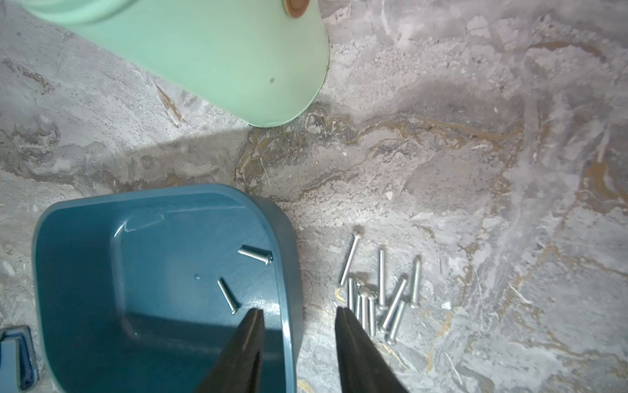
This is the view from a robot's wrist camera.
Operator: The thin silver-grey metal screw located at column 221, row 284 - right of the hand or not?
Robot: no
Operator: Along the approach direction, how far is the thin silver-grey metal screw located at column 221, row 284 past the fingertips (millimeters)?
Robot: 91
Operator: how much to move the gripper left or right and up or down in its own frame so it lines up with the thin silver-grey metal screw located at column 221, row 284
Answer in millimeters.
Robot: left: 80, down: 80
